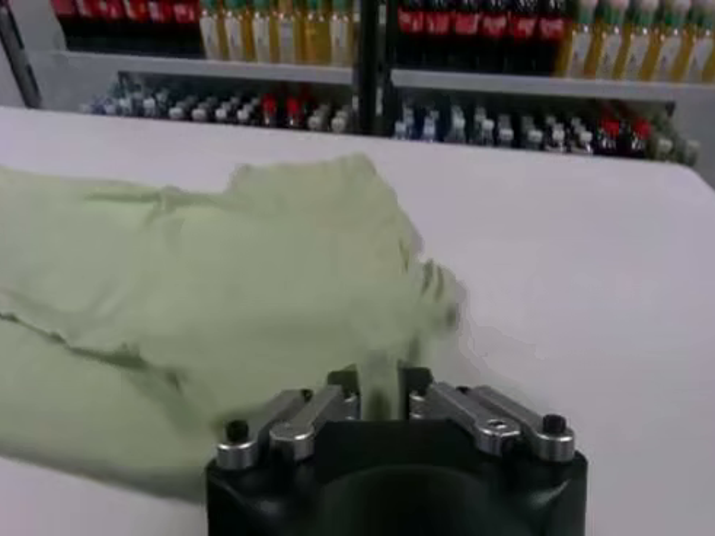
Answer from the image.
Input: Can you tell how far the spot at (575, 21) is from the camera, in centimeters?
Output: Around 119.9 cm
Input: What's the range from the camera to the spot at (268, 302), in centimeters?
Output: Around 39.1 cm
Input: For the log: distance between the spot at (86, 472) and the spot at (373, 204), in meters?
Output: Around 0.352 m
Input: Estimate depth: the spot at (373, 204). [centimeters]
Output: Around 52.0 cm
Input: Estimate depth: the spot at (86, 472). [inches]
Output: Around 10.6 in
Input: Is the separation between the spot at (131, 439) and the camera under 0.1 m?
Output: No
